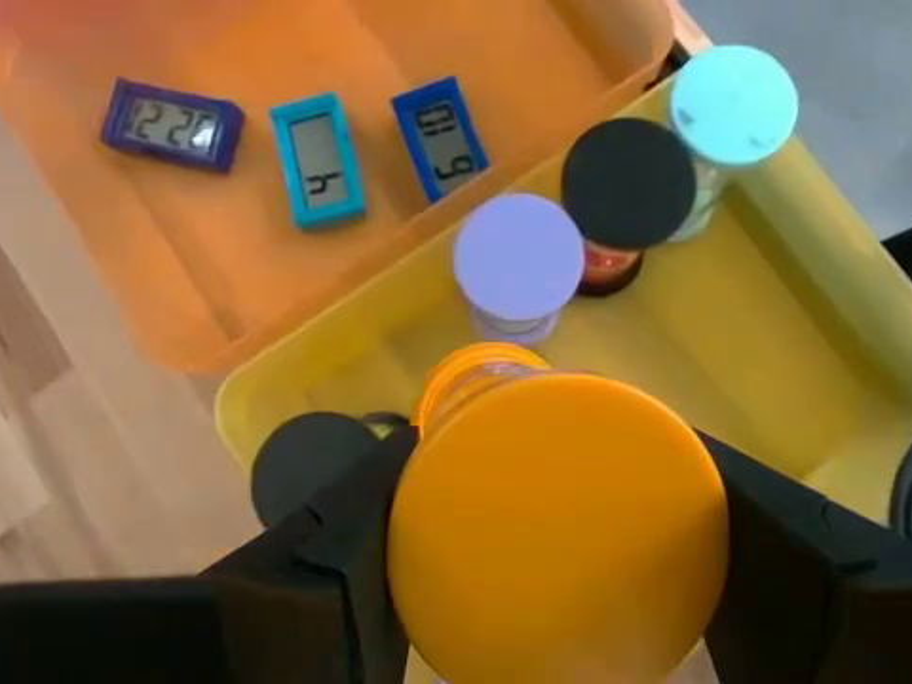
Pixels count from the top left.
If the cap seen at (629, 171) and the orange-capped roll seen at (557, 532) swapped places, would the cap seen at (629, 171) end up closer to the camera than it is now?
yes
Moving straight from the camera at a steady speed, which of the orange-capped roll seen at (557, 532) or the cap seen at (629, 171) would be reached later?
the cap
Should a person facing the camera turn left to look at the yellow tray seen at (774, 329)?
yes
